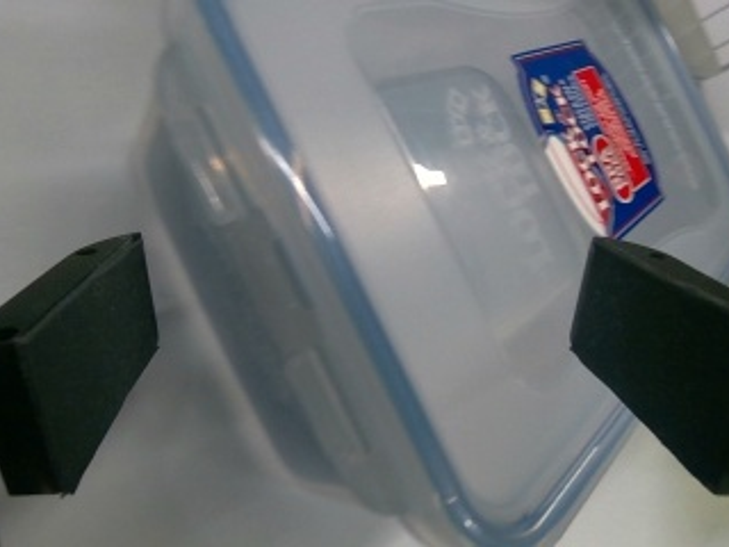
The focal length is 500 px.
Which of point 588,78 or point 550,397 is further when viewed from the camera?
point 588,78

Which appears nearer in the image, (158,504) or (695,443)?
(695,443)

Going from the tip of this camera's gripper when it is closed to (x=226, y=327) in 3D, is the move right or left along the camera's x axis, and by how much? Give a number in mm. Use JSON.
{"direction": "left", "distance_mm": 35}

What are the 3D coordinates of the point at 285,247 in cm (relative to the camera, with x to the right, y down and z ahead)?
(-1.2, -0.4, 7.7)

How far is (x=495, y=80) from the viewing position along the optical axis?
111 mm

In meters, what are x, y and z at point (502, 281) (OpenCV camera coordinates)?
(0.026, 0.002, 0.097)

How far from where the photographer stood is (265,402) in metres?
0.133

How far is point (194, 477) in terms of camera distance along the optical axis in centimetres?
11.8

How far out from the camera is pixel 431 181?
9.2 cm

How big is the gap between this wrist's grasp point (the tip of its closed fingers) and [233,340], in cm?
4.7

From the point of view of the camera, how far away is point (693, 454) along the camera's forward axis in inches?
2.88

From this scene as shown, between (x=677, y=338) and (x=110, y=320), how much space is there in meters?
0.088

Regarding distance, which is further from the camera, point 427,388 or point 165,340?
point 165,340

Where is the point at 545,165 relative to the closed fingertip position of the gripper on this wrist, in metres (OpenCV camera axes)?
(0.043, -0.020, 0.005)

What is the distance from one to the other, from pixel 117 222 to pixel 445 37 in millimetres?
90

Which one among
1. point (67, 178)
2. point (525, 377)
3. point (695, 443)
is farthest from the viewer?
point (67, 178)

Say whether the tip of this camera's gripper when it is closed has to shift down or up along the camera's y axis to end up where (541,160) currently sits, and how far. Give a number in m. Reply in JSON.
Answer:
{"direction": "up", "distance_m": 0.020}

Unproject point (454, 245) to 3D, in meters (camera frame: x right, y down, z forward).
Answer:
(0.016, -0.005, 0.092)

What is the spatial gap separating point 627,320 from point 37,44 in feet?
0.492

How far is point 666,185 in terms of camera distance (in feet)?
0.491

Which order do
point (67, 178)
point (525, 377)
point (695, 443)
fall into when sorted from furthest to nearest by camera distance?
point (67, 178), point (525, 377), point (695, 443)

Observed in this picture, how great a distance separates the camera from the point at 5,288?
10.5 cm

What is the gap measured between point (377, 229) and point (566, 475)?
0.196ft

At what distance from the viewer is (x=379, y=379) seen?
78 mm

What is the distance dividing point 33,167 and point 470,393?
0.369 feet

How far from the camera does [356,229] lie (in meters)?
0.081

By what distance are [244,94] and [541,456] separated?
0.082 meters
